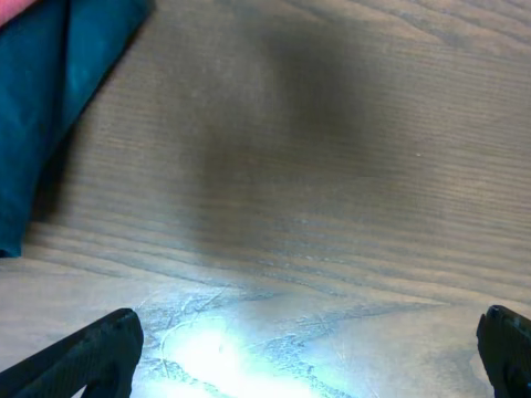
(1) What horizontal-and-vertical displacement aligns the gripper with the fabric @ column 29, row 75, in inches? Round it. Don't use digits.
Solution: Left by five inches / up by two inches
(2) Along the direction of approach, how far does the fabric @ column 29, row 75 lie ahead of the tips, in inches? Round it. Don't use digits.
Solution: Four inches
